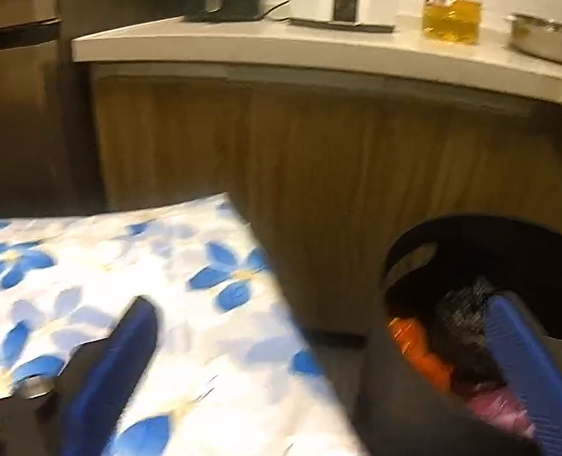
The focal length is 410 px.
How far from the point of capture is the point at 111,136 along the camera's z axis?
0.835 meters

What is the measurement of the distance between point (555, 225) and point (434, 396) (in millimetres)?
649

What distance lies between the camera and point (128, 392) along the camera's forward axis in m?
0.095

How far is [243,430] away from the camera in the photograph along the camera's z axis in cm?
23.6

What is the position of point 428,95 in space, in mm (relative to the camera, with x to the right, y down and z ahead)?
(259, -234, 666)

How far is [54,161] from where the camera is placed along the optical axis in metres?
0.750

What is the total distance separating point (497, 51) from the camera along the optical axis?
2.551ft

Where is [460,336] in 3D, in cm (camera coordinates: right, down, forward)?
(14.9, 9.5, 31.5)

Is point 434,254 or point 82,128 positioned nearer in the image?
point 434,254

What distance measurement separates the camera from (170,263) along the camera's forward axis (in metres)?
0.392

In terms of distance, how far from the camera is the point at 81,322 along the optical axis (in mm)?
300

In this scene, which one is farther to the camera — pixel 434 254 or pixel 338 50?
pixel 338 50

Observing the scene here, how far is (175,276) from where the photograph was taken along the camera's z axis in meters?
0.374

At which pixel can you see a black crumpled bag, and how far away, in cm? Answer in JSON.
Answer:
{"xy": [462, 320], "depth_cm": 31.9}

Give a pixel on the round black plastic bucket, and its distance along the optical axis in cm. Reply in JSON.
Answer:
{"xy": [419, 431], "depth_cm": 19.3}

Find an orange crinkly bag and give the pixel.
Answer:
(419, 352)

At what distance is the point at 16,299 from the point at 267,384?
0.233 metres

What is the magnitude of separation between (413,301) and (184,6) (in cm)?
93.8

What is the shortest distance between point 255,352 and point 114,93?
68.9 centimetres
